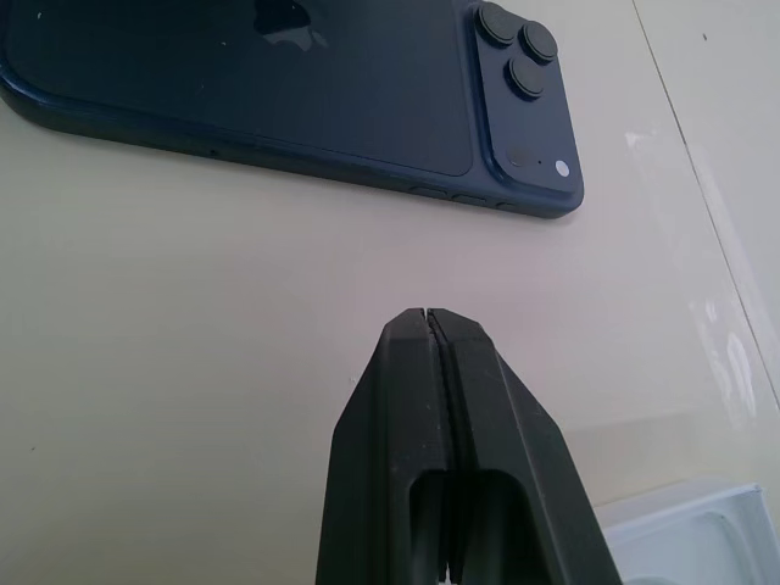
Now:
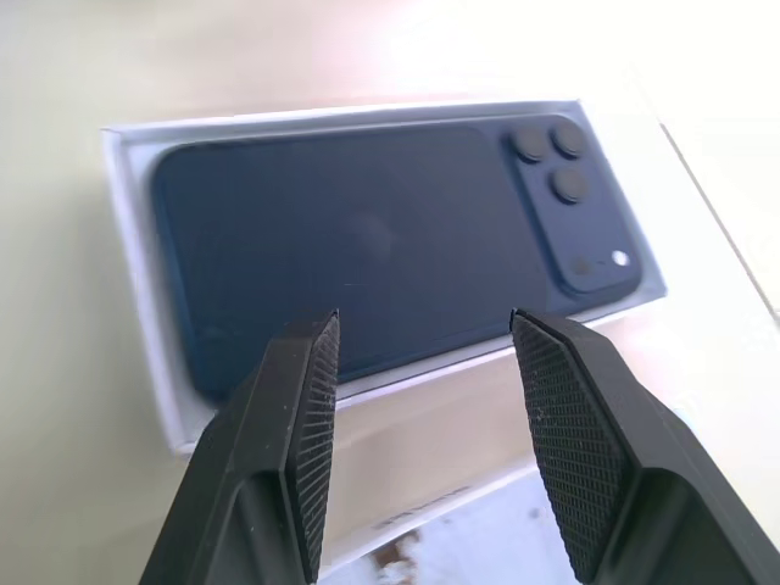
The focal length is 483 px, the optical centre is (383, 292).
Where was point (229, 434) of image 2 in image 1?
on the gripper
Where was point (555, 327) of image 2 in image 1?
on the gripper
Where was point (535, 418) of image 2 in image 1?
on the gripper
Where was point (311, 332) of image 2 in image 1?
on the gripper
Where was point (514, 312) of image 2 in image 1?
on the gripper
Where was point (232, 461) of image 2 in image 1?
on the gripper
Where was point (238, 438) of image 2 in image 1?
on the gripper
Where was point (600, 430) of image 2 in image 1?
on the gripper
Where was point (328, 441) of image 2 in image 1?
on the gripper
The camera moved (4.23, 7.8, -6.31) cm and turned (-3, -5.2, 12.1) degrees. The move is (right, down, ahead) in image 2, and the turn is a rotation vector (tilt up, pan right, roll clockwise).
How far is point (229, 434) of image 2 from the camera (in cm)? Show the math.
Same point in image 1: it moves with the camera, so can't triangulate
Depth by eye ≈ 6.1 cm
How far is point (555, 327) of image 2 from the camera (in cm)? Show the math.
Same point in image 1: it moves with the camera, so can't triangulate
Depth by eye ≈ 8.1 cm
